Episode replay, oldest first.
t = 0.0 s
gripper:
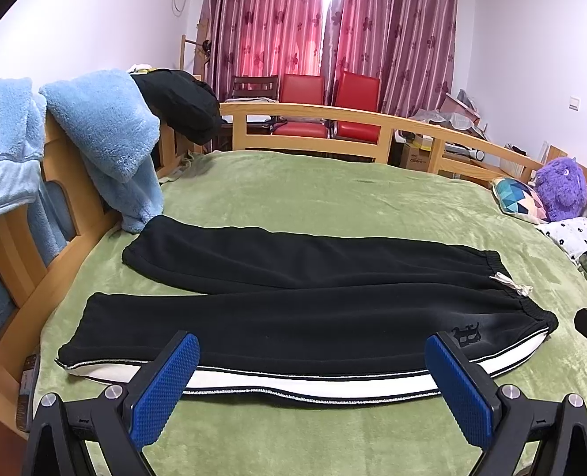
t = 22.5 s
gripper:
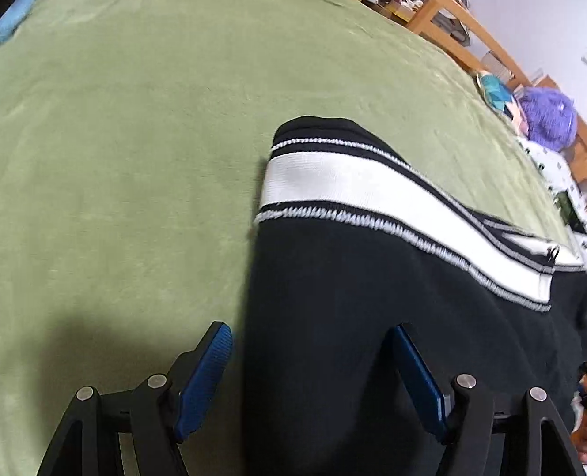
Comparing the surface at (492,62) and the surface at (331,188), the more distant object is the surface at (492,62).
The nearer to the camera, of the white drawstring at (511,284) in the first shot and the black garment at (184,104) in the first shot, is the white drawstring.
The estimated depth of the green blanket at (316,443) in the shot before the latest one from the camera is 26.3cm.
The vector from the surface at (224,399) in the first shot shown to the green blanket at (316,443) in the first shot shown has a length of 13.5cm.
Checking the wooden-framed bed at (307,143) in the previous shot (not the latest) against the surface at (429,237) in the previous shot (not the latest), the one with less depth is the surface at (429,237) in the previous shot (not the latest).
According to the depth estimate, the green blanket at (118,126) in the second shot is 13.9cm from the camera.
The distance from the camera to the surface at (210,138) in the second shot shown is 15.8cm.
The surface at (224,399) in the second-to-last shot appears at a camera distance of 31.0cm.
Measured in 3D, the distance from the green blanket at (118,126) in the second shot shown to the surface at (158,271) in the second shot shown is 10.6cm.
